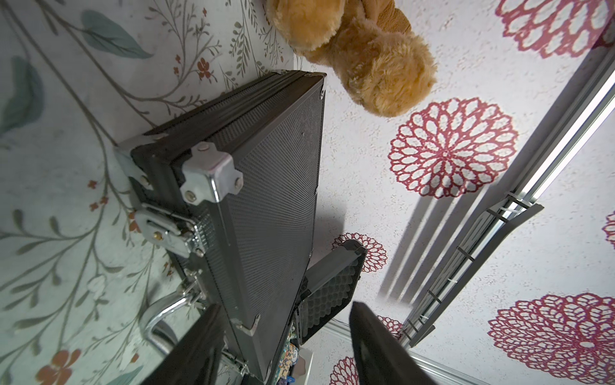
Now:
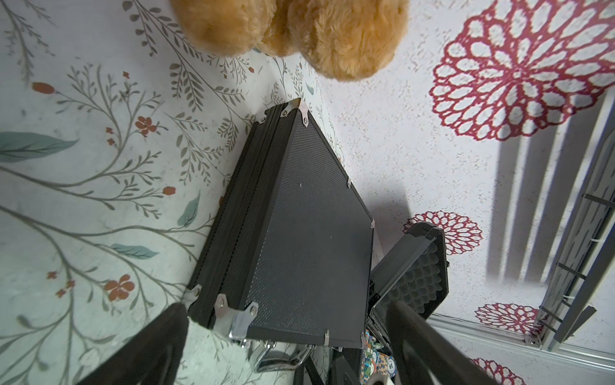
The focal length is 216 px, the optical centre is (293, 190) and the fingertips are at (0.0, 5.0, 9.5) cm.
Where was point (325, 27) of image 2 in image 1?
[379, 68]
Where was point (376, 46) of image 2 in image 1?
[406, 100]
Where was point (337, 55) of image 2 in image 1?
[378, 92]
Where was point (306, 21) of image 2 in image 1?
[364, 55]
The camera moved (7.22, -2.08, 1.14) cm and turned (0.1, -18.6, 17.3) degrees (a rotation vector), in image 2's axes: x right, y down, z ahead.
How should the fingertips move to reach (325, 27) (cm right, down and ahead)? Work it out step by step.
Match in image 1: (379, 68)
Lens distortion: small
With the camera's turn undone = (379, 68) rotated by (-0.1, 18.6, -17.3) degrees = (422, 12)
Parallax in x = 422 - 325 = 97 px
Pixels from centre = 422 - 293 = 129 px
Depth = (focal length × move right - pixels from centre × move ahead) / parallax = (216 × 7.22 - 129 × 1.14) / 97 = (1559.52 - 147.06) / 97 = 1412.46 / 97 = 14.6 cm
Right of the camera ≈ 2.2 cm
Down from the camera ≈ -10.4 cm
From the fingertips = (right, down, depth) - fingertips = (2.2, -10.4, 14.6) - (0.0, 5.0, 9.5) = (2.2, -15.4, 5.1) cm
Is that point where the fingertips would close? no
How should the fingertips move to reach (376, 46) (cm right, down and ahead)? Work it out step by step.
Match in image 1: (406, 100)
Lens distortion: small
With the camera's turn undone = (406, 100) rotated by (-0.1, 18.6, -17.3) degrees = (472, 30)
Parallax in x = 472 - 376 = 96 px
Pixels from centre = 472 - 293 = 179 px
Depth = (focal length × move right - pixels from centre × move ahead) / parallax = (216 × 7.22 - 179 × 1.14) / 96 = (1559.52 - 204.06) / 96 = 1355.46 / 96 = 14.1 cm
Right of the camera ≈ 5.6 cm
Down from the camera ≈ -8.8 cm
From the fingertips = (right, down, depth) - fingertips = (5.6, -8.8, 14.1) - (0.0, 5.0, 9.5) = (5.6, -13.8, 4.6) cm
Is that point where the fingertips would close? no
